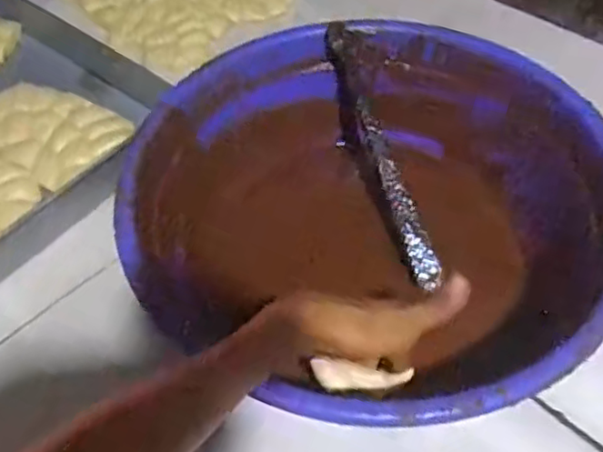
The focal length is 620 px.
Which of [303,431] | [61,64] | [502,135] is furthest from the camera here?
[61,64]

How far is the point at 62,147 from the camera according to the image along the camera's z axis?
2.412ft

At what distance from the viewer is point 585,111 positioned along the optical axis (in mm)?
560

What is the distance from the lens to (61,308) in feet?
2.04

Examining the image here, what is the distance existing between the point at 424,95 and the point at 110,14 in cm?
52.4

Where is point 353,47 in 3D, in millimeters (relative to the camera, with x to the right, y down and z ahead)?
(55, -192, 661)

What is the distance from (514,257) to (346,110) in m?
0.24

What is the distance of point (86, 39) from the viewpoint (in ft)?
2.83

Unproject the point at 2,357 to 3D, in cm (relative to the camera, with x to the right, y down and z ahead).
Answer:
(-29.1, 12.8, 59.7)

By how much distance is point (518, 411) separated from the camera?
56.0cm

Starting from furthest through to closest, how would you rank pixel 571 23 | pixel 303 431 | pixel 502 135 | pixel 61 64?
pixel 571 23 > pixel 61 64 > pixel 502 135 > pixel 303 431

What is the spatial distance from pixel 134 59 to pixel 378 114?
14.37 inches

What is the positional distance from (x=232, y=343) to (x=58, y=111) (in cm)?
43.5

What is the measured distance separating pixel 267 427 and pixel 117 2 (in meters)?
0.70

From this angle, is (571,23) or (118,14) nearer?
(118,14)

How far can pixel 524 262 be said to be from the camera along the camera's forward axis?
1.951 ft

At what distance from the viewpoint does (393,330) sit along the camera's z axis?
1.317 feet

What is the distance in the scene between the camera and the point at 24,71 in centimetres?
85.8

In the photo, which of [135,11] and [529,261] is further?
[135,11]

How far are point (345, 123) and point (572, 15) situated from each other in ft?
2.43

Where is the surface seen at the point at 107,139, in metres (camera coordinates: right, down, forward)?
(-0.227, -0.102, 0.717)

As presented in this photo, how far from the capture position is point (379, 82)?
0.67 m

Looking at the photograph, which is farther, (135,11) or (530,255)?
(135,11)
